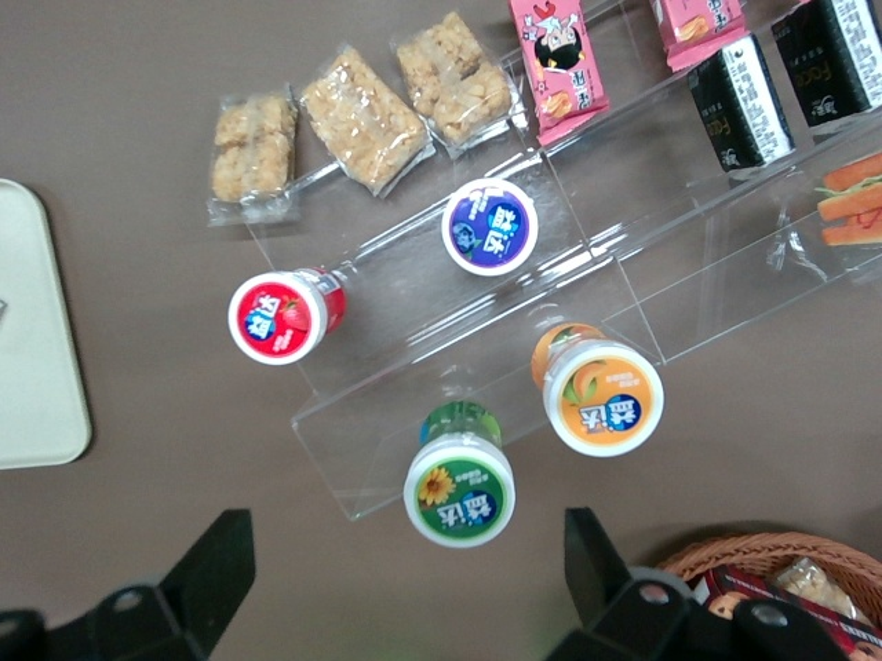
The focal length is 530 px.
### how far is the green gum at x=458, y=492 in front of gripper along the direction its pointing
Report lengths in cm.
9.9

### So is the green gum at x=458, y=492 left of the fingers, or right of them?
right

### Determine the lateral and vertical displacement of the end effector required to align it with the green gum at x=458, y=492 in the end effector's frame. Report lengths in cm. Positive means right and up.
[1.5, -3.8]

